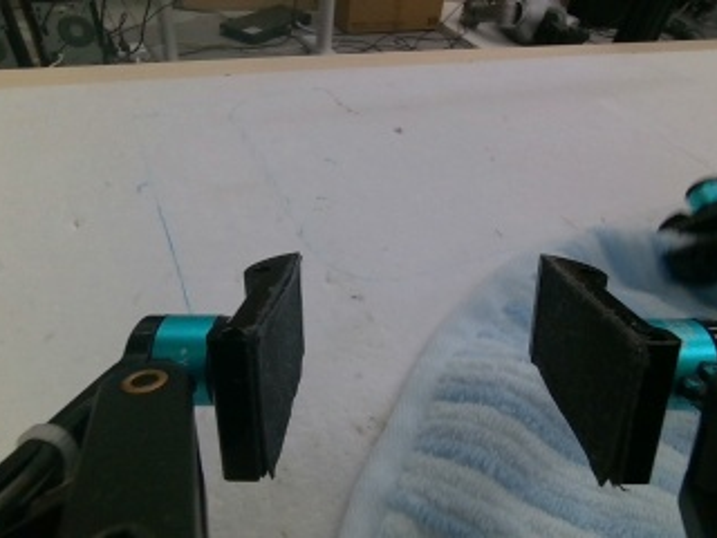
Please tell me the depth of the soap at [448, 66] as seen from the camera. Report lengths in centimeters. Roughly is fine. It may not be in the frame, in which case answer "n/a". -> n/a
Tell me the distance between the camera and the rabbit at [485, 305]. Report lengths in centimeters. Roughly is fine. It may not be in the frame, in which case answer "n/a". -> n/a
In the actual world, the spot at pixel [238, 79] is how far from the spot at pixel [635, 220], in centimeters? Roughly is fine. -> 26
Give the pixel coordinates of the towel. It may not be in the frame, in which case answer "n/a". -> [503, 460]
